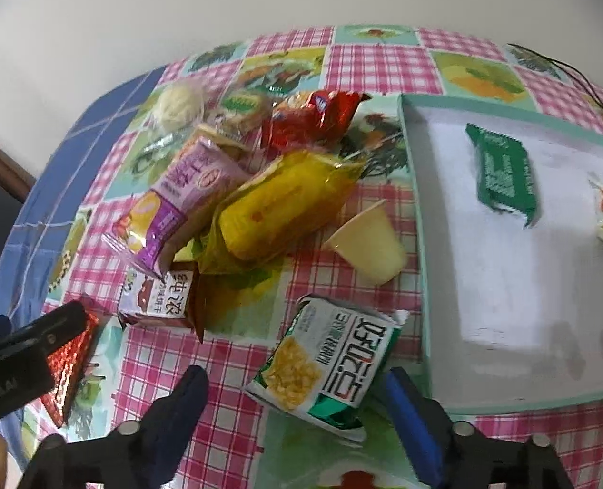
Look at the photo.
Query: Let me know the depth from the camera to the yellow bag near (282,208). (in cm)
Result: 16.1cm.
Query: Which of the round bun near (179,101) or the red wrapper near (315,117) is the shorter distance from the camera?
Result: The red wrapper.
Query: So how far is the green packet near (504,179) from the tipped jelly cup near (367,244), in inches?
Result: Best guess: 4.2in.
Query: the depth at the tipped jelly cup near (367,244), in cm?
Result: Roughly 15.1cm from the viewpoint.
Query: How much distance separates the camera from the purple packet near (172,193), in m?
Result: Looks like 0.169m.
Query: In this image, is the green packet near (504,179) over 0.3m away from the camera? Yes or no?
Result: No.
